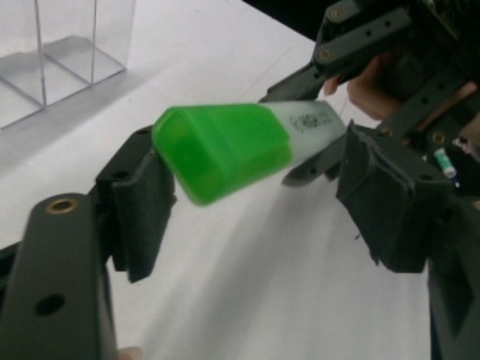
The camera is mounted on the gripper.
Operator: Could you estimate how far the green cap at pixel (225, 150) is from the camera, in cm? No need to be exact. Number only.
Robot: 9
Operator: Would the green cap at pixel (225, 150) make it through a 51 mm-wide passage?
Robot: yes
